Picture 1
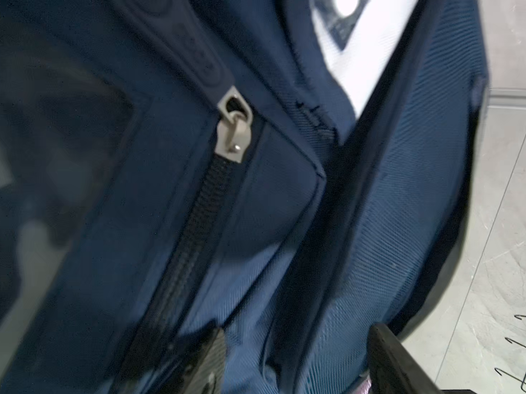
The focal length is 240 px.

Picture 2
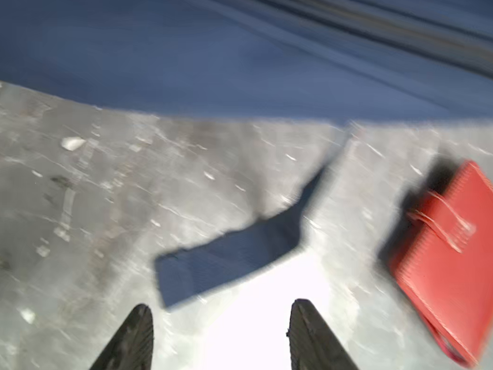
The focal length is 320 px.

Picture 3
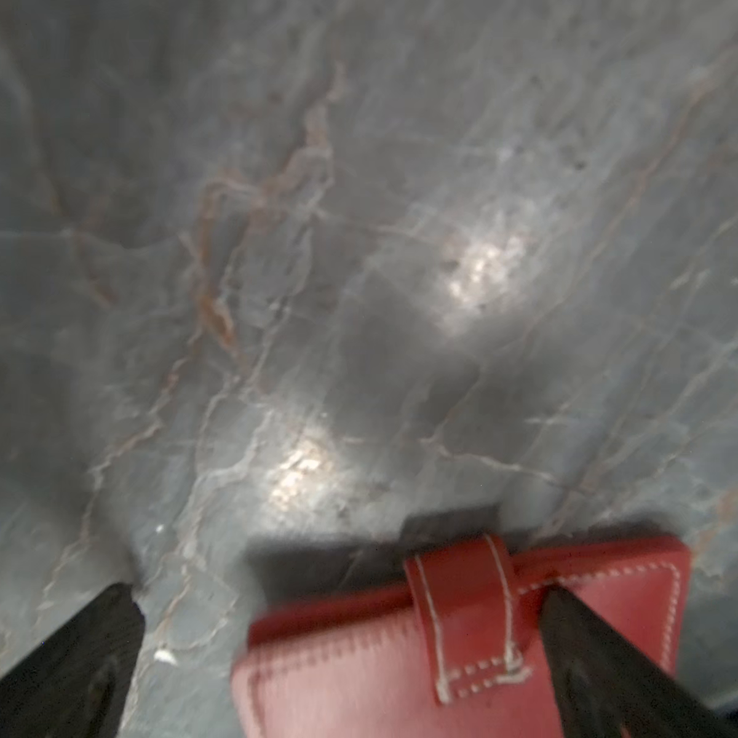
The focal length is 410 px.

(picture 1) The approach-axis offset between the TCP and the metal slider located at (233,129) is 0.4 in.
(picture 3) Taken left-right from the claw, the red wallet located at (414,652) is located 0.7 in to the right.
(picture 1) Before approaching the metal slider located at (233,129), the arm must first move 0.7 in to the left and 3.0 in up.
